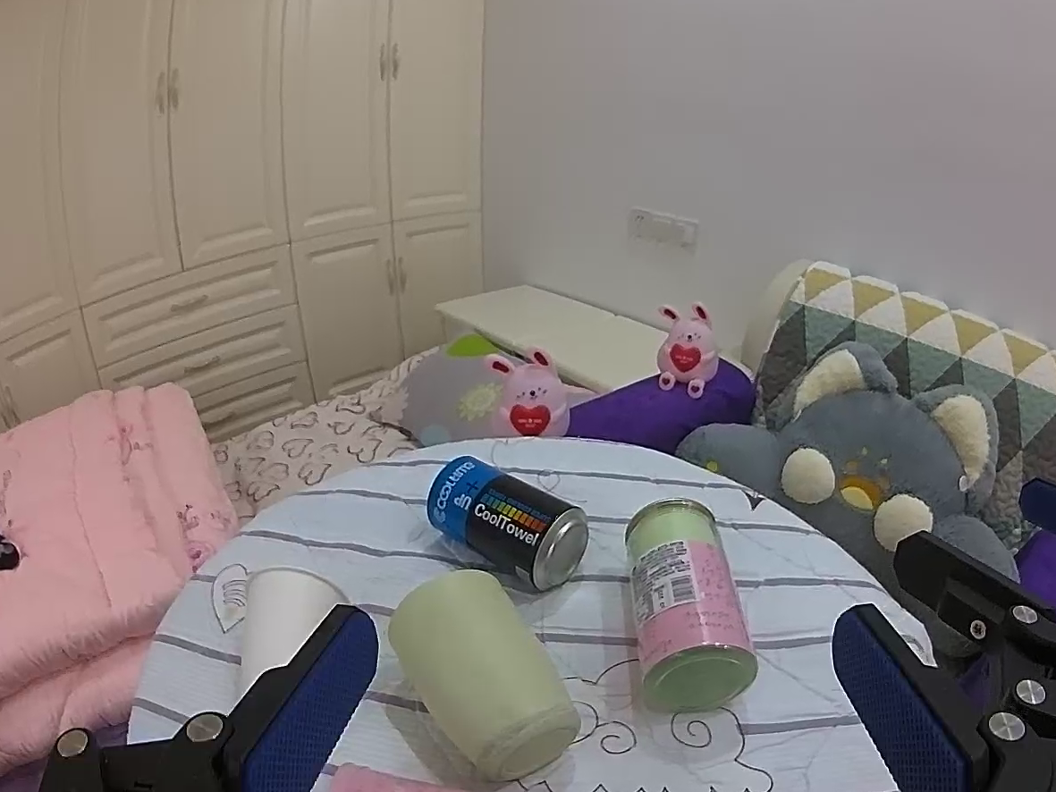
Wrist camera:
Moving from the white cup to the pink-and-green canister, does the horizontal pixel coordinate increase? -> Yes
Suppose the white cup is centered in the frame; which way should the camera turn to center the pink-and-green canister instead, left or right? -> Right
